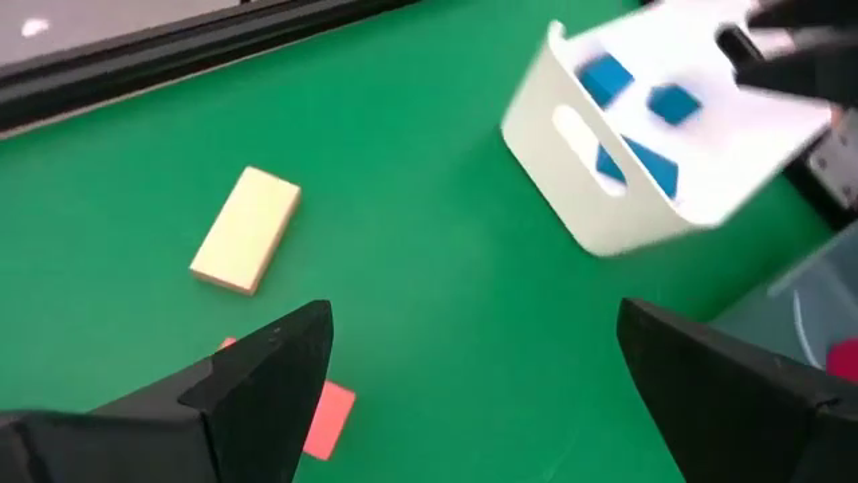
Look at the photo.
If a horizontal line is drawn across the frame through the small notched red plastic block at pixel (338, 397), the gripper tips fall above it.
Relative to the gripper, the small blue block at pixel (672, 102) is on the right.
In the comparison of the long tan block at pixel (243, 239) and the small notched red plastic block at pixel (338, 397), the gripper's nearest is the small notched red plastic block.
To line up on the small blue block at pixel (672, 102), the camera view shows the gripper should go up.
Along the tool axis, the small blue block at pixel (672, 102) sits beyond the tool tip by 26.2cm.
